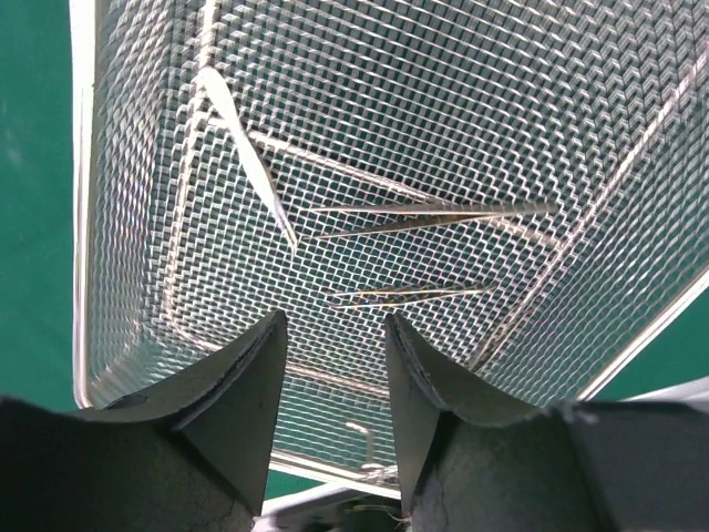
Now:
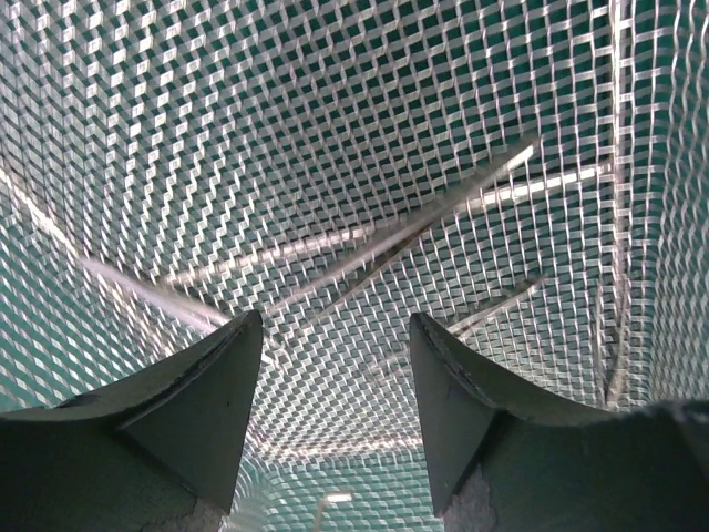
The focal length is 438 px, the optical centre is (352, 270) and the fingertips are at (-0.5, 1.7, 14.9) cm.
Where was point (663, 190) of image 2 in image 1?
[576, 270]
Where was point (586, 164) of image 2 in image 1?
[556, 236]
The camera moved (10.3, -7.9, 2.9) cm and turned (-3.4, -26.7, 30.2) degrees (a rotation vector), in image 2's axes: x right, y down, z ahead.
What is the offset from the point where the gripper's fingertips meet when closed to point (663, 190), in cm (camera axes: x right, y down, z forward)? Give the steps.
In image 1: (576, 270)
Lens distortion: small
Without the rotation = (576, 270) rotated by (3.4, 26.7, -30.2) degrees = (879, -1)
Shift in x = 879 − 663 = 216 px
Pixels from centre = 879 − 352 = 527 px
Depth = (focal length × move right − pixels from centre × move ahead) ÷ shift = (438 × 10.3 − 527 × 2.9) ÷ 216 = (4511.4 − 1528.3) ÷ 216 = 2983.1 ÷ 216 = 13.8 cm
Right of the camera ≈ 10.0 cm
Down from the camera ≈ -2.6 cm
Offset = (right, down, depth) − fingertips = (10.0, -2.6, 13.8) − (-0.5, 1.7, 14.9) = (10.5, -4.3, -1.1) cm
Between the fingers? no
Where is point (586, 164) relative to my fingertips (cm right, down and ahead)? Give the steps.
In image 1: (556, 236)
Lens distortion: small
Without the rotation = (556, 236) rotated by (3.4, 26.7, -30.2) degrees = (814, -20)
Shift in x = 814 − 586 = 228 px
Pixels from centre = 814 − 352 = 462 px
Depth = (focal length × move right − pixels from centre × move ahead) ÷ shift = (438 × 10.3 − 462 × 2.9) ÷ 228 = (4511.4 − 1339.8) ÷ 228 = 3171.6 ÷ 228 = 13.9 cm
Right of the camera = (x − centre x) × depth ÷ focal length = (586 − 352) × 13.9 ÷ 438 = 7.4 cm
Down from the camera = (y − centre y) × depth ÷ focal length = (164 − 270) × 13.9 ÷ 438 = -3.4 cm
Offset = (right, down, depth) − fingertips = (7.4, -3.4, 13.9) − (-0.5, 1.7, 14.9) = (7.9, -5.1, -1.0) cm
Between the fingers? no
